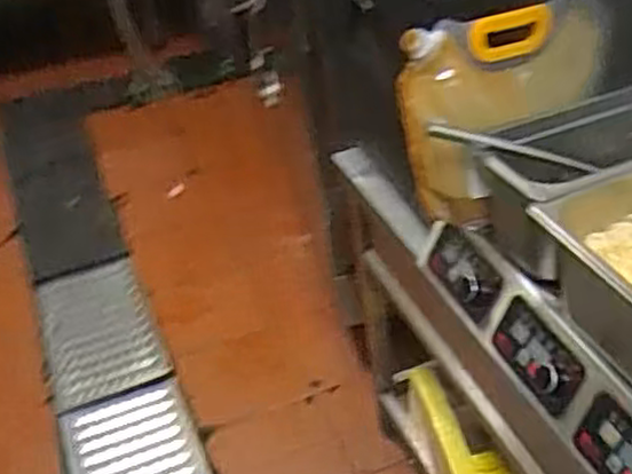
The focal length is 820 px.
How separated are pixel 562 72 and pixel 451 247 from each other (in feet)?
0.957

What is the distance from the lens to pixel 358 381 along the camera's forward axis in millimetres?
2082

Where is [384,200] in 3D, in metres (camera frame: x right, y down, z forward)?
(0.124, -0.061, 1.471)

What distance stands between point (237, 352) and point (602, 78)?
1497 mm

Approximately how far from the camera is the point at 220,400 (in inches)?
87.70

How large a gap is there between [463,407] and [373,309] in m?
0.491

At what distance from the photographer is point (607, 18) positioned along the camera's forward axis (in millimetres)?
1096

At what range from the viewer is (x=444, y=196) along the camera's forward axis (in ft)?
3.594

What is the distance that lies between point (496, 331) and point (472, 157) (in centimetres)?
21.9

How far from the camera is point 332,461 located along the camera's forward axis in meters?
1.922

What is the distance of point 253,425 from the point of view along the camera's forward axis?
6.968 feet

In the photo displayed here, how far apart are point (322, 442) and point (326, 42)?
929 mm

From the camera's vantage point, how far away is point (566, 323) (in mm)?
889

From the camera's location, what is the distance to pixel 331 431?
2.005 metres

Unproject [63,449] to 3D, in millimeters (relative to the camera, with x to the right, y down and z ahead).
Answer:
(-639, 554, 2184)

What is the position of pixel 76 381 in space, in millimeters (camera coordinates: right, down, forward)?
(-655, 412, 2378)

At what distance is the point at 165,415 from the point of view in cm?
220.9
